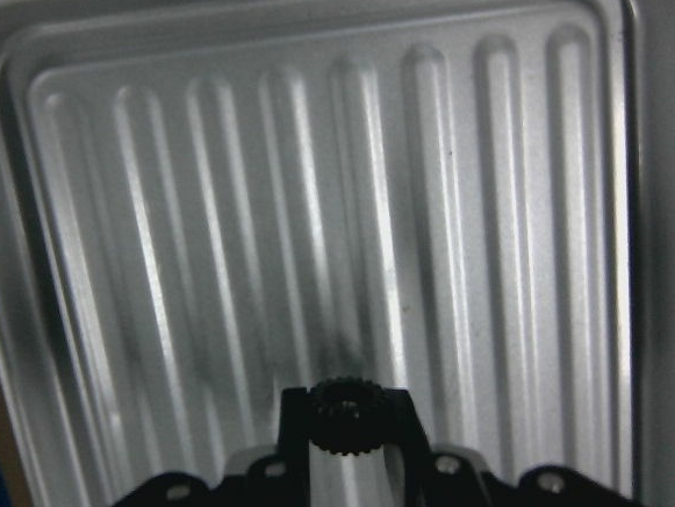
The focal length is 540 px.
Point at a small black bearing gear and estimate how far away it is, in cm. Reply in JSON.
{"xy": [347, 405], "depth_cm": 14.5}
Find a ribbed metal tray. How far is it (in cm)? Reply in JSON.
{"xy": [248, 176], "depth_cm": 15.6}
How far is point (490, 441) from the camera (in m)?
0.17
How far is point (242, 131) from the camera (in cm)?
15.4
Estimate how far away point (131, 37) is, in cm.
14.8
